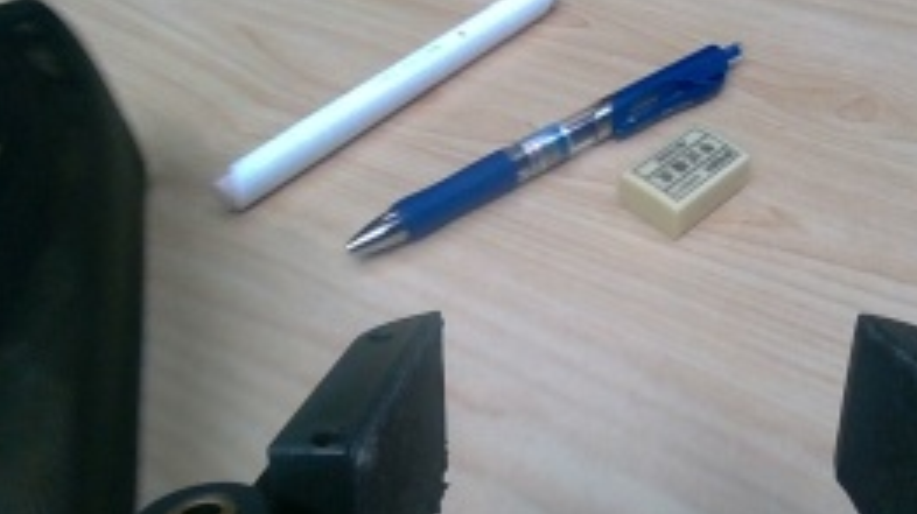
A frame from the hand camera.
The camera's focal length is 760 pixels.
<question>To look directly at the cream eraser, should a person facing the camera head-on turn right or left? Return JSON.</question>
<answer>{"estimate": "left"}</answer>
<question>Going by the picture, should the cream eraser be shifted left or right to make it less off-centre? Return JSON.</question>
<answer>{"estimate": "left"}</answer>
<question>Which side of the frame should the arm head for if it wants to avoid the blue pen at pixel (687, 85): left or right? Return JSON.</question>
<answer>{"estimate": "left"}</answer>
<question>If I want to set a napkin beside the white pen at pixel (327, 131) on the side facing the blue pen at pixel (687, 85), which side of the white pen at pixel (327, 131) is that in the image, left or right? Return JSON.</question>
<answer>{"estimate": "right"}</answer>
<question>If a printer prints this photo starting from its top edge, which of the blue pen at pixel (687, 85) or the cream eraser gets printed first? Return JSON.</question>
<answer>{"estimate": "the blue pen"}</answer>
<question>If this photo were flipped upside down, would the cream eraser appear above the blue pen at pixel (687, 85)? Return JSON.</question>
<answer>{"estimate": "yes"}</answer>
